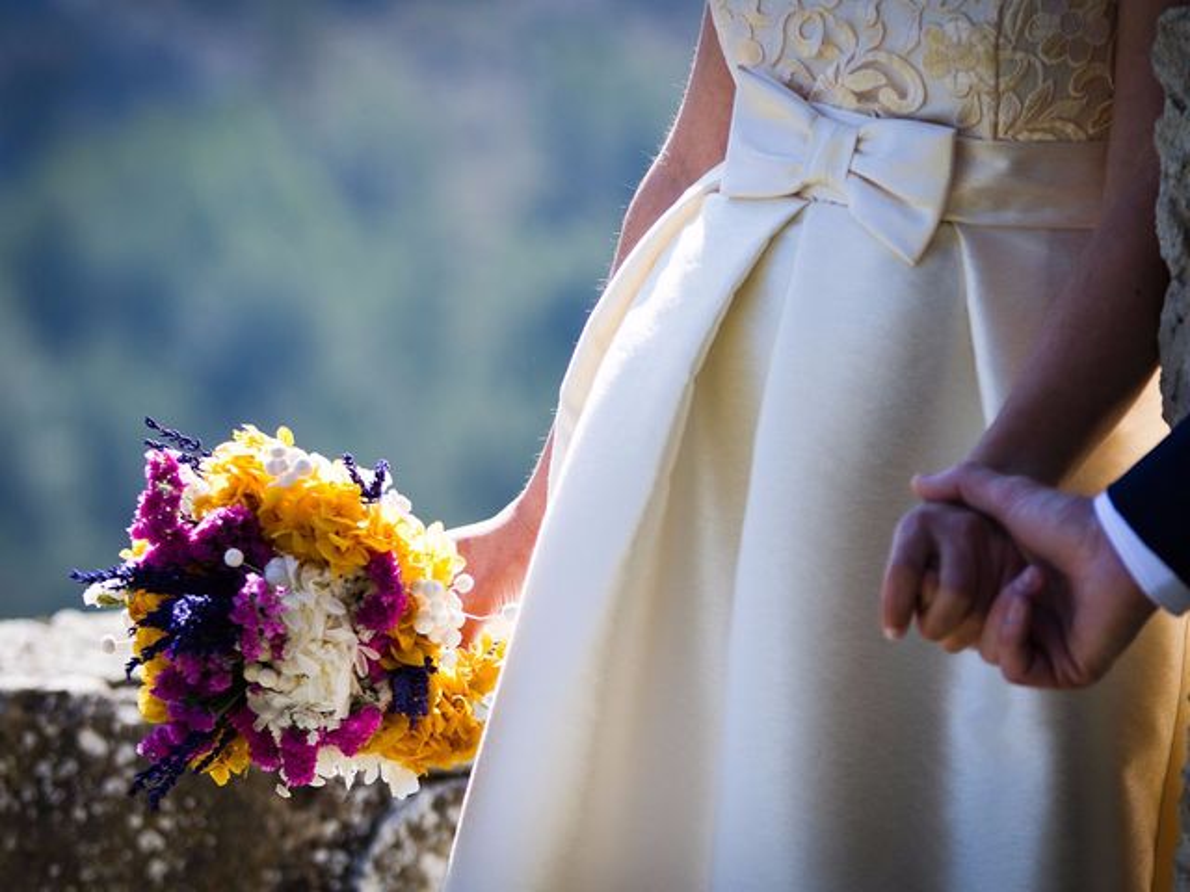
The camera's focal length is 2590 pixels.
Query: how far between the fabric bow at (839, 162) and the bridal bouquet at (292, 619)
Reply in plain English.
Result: Around 0.49 m, point to point.
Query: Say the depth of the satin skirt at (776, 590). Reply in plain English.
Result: The satin skirt at (776, 590) sits about 1.67 m away.
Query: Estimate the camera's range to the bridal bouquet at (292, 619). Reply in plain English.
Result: Roughly 1.80 m from the viewpoint.
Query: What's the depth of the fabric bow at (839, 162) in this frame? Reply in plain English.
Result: Somewhere near 1.74 m.
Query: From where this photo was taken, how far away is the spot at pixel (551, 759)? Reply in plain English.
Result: Depth: 1.74 m.
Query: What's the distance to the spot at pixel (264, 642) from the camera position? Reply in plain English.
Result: The camera is 1.79 m from the spot at pixel (264, 642).
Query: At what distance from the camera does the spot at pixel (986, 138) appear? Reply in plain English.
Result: 1.71 m, roughly.
